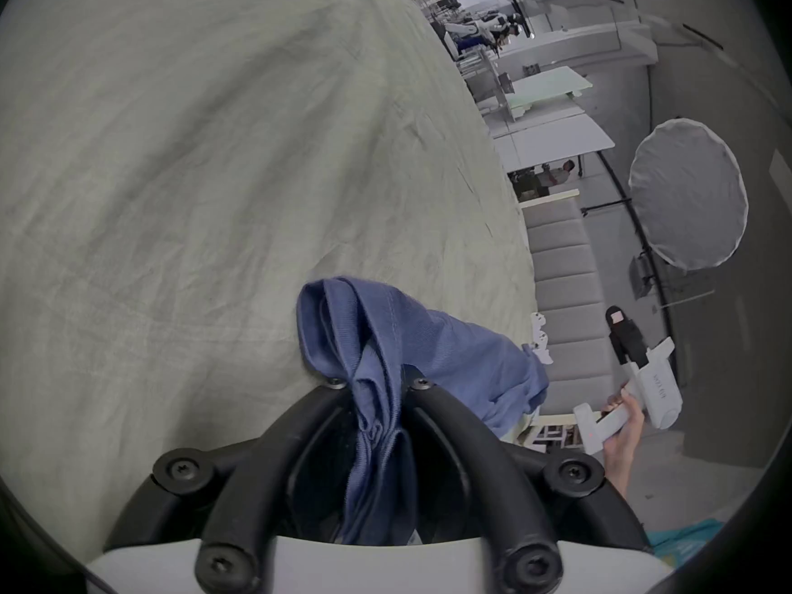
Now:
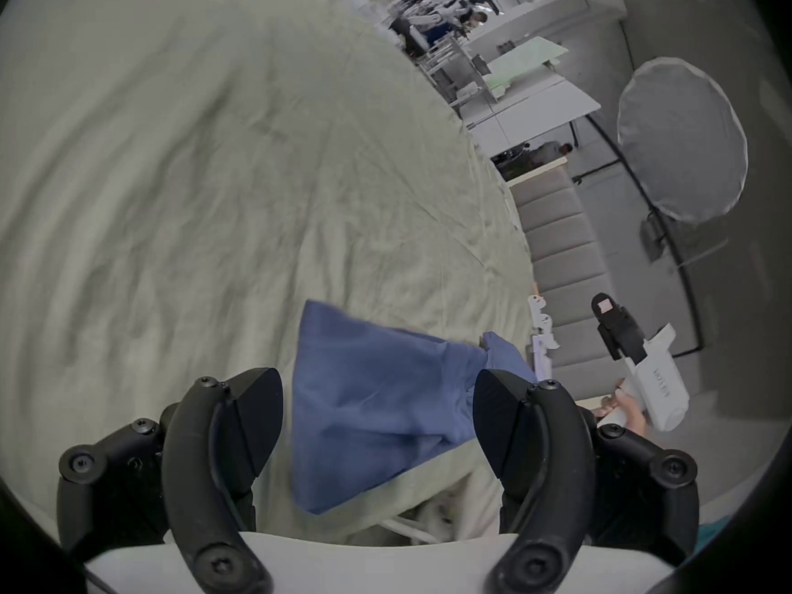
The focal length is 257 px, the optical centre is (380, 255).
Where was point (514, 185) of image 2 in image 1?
[526, 207]
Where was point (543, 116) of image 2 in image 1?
[557, 144]
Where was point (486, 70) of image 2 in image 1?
[510, 89]
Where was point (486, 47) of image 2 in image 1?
[511, 66]
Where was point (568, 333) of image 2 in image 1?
[561, 351]
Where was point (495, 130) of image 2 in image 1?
[508, 148]
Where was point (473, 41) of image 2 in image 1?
[501, 58]
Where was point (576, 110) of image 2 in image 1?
[591, 145]
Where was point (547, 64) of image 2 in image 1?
[570, 94]
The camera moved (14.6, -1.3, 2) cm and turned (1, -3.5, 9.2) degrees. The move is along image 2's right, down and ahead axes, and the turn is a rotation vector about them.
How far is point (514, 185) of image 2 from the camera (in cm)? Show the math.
Same point in image 1: (526, 207)
Lens distortion: too large to triangulate
Depth by eye ≈ 128.4 cm
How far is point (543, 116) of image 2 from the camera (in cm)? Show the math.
Same point in image 1: (557, 144)
Lens distortion: too large to triangulate
Depth by eye ≈ 237.3 cm
